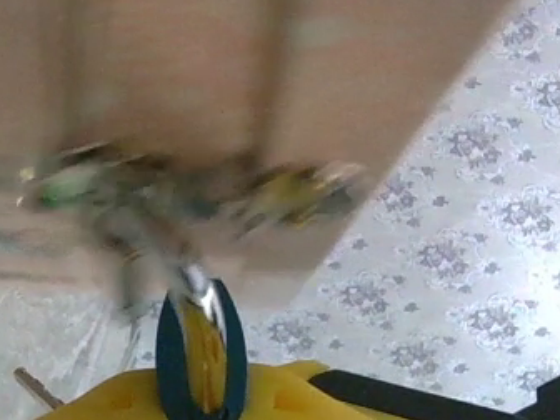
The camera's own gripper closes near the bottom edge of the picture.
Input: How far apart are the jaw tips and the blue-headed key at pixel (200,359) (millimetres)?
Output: approximately 16 millimetres
